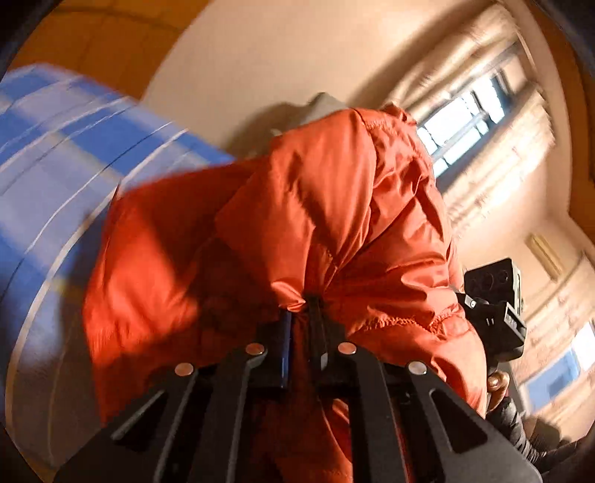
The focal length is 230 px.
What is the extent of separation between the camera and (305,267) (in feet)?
0.349

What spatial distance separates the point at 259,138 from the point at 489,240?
9.052 ft

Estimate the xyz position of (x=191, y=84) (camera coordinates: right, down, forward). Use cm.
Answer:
(-65.7, -101.9, 104.2)

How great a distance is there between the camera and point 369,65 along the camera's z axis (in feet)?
3.439

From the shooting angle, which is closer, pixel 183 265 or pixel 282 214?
pixel 282 214

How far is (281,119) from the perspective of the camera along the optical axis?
1.279 meters

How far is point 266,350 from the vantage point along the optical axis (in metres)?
0.072

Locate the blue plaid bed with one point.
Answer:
(56,167)

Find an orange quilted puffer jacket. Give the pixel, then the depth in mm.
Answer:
(335, 223), 101 mm

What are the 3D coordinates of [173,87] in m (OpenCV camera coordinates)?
(-0.787, -1.019, 1.023)

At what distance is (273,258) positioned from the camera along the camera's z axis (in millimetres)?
100

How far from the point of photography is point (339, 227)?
10.1 cm

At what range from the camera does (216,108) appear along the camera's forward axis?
1.181 metres

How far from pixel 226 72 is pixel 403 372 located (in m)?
1.539

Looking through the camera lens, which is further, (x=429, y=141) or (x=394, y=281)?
(x=429, y=141)

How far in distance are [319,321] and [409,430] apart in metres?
0.056

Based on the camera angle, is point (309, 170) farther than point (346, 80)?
No

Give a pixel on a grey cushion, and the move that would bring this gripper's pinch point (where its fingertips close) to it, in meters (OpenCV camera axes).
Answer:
[320,106], offset (0.115, -0.754, 0.866)

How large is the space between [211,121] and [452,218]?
1.995m

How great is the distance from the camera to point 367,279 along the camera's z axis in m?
0.111
